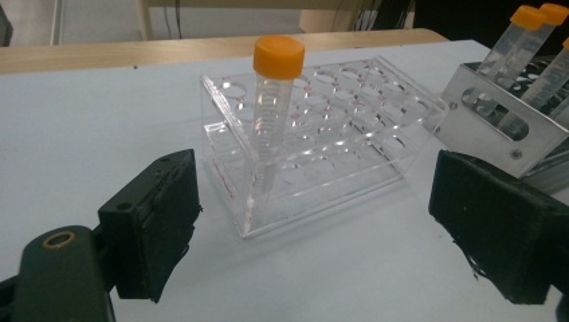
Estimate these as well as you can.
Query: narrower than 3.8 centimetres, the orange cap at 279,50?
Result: yes
